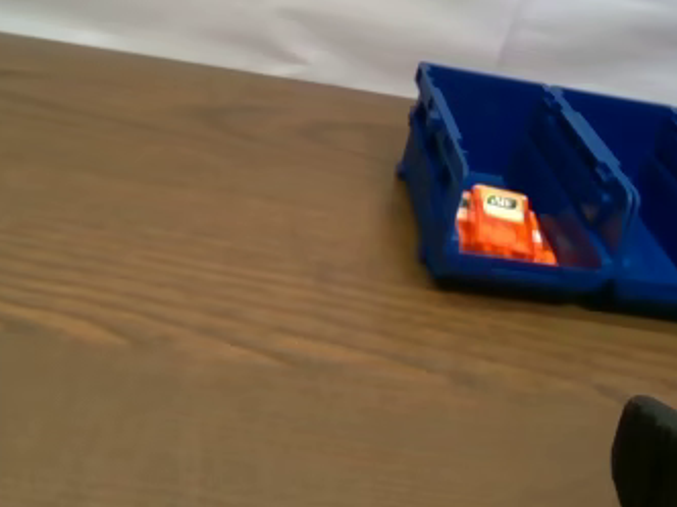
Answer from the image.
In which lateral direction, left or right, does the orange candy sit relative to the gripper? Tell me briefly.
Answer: The answer is right.
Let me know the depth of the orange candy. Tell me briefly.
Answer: Estimated at 40 cm.
